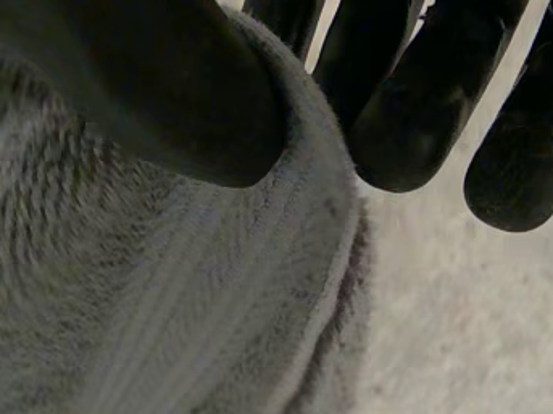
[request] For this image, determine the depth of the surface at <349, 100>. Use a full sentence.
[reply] Looking through the camera, the surface at <349, 100> is about 137 millimeters away.
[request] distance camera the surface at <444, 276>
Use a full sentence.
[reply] Seen from the camera, the surface at <444, 276> lies at a depth of 611 millimeters.
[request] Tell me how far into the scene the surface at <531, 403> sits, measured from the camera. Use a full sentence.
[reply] The z-distance from the camera to the surface at <531, 403> is 562 millimeters.
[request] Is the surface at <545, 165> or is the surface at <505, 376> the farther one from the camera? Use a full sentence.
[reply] Depth comparison of the surface at <545, 165> and the surface at <505, 376>: the farther is the surface at <505, 376>.
